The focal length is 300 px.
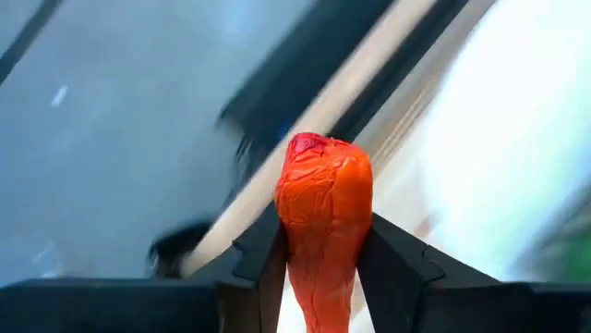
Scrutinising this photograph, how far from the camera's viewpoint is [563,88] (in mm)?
214

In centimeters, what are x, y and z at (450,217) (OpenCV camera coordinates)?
(11.7, 3.8, 22.8)

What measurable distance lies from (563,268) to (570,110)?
0.116 m

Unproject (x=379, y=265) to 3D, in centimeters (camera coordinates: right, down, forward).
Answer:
(2.2, 2.5, 7.9)

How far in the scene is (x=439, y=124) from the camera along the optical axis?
0.227 m

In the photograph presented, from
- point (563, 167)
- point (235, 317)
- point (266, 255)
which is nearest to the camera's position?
point (235, 317)

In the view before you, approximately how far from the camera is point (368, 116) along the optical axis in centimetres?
22.8

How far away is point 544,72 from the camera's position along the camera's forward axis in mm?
215

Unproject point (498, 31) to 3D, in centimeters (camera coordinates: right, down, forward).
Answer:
(14.7, -10.0, 21.6)

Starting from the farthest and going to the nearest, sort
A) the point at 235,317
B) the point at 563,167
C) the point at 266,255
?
1. the point at 563,167
2. the point at 266,255
3. the point at 235,317

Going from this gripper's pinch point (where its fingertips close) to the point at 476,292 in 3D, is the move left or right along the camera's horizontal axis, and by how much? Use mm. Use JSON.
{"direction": "right", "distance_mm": 17}

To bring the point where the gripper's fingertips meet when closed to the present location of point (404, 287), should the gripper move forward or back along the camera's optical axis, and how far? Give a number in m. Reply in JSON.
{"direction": "back", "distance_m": 0.043}

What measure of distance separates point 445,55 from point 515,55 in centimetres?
5.2

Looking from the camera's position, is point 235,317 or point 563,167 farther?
point 563,167

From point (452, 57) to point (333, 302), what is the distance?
0.199 meters

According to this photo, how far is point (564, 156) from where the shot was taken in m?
0.215

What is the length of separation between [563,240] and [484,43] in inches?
6.12

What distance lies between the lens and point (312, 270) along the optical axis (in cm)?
9.1

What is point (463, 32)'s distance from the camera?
0.217m

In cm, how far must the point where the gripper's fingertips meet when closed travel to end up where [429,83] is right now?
16.3

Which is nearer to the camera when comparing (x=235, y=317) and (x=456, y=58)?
(x=235, y=317)

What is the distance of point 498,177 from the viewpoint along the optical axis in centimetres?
22.3

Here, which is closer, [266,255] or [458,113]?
[266,255]

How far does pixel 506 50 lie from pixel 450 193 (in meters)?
0.112

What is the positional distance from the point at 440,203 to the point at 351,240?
0.563ft

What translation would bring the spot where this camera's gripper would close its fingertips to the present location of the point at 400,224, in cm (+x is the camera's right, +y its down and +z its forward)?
(7.0, 2.4, 12.4)

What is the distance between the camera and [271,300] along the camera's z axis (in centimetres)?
7.0
